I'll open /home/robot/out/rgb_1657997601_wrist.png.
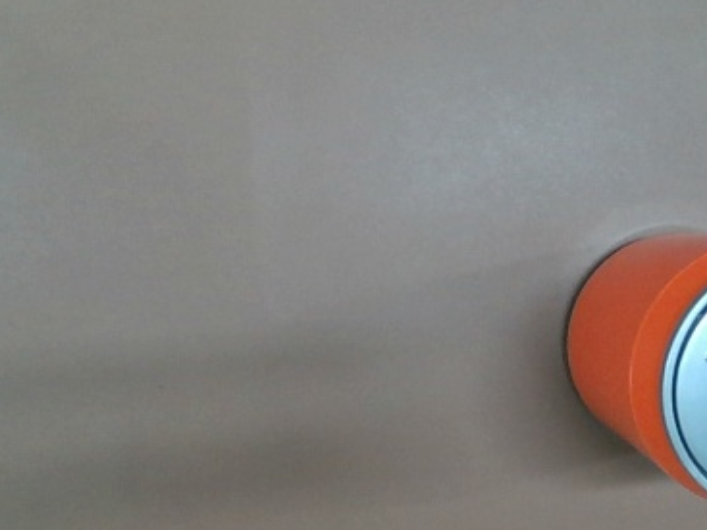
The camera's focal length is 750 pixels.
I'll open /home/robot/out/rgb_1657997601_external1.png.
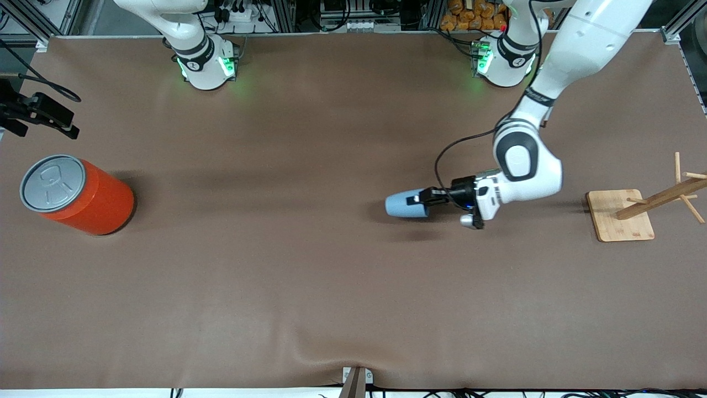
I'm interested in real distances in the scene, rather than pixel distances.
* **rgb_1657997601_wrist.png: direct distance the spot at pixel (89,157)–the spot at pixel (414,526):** 42.5 centimetres
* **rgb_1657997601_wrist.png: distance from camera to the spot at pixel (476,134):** 62.8 centimetres
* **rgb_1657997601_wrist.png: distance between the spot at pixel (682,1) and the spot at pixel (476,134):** 20.0 centimetres
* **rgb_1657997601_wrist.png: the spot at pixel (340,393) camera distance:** 64.5 centimetres
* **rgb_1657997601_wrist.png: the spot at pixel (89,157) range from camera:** 64.5 centimetres
